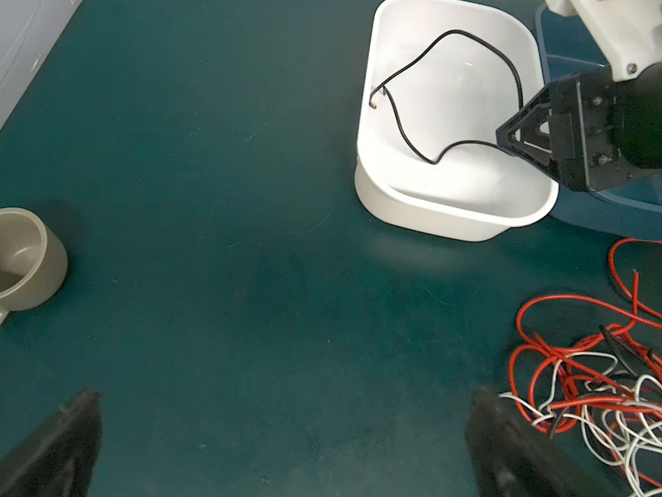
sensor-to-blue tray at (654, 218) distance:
12.0 in.
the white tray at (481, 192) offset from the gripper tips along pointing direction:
10.4 in.
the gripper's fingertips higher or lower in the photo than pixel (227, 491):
Higher.
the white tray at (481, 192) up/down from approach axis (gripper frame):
2.7 in down.
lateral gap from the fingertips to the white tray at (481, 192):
7.8 in right.
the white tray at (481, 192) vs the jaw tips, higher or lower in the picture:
Higher.
